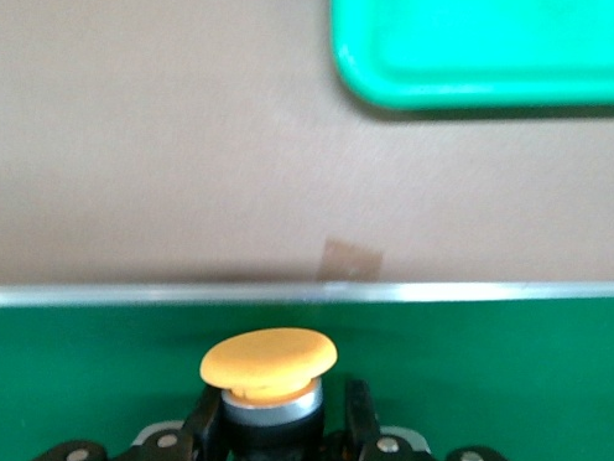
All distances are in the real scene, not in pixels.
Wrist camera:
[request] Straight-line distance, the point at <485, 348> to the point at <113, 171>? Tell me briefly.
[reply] Roughly 189 mm in a straight line.
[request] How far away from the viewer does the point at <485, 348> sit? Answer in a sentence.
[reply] It's roughly 164 mm from the lens.
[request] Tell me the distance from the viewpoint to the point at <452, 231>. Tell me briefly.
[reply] 232 mm.
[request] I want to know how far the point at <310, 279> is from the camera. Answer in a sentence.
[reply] Its depth is about 237 mm.
